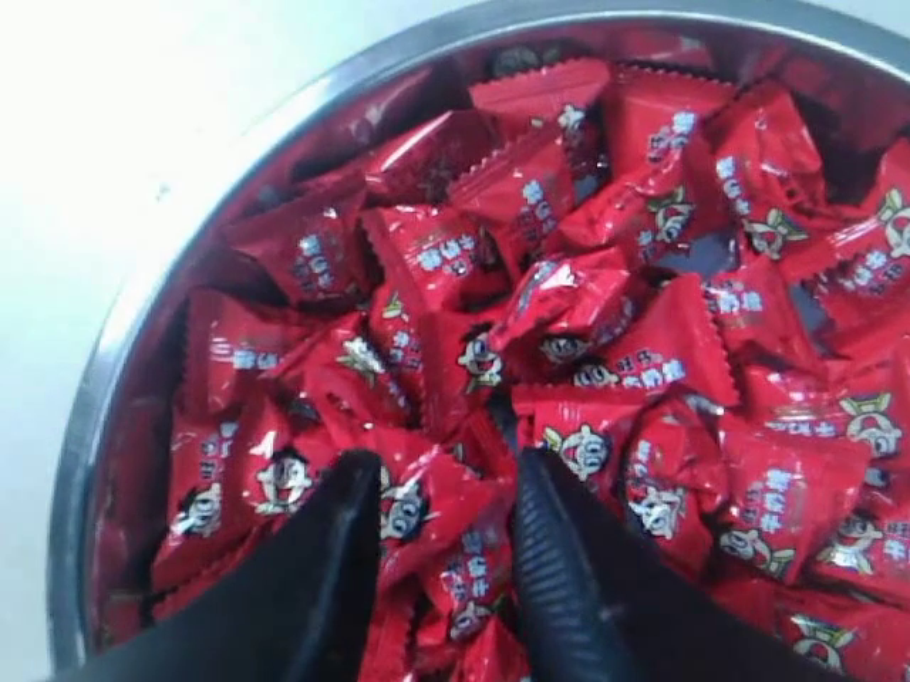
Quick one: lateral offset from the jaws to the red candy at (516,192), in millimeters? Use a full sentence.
The left-right offset of the red candy at (516,192) with respect to the end effector is 15 mm right.
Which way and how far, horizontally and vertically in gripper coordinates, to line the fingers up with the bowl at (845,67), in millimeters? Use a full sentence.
In the gripper frame, pointing the fingers straight at the bowl at (845,67) calls for a shift of 81 mm right and 68 mm up.
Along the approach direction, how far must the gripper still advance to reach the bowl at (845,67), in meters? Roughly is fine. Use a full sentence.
The forward offset of the bowl at (845,67) from the gripper's fingertips along the gripper's pointing direction is 0.05 m.
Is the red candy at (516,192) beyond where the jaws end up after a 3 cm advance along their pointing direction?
yep
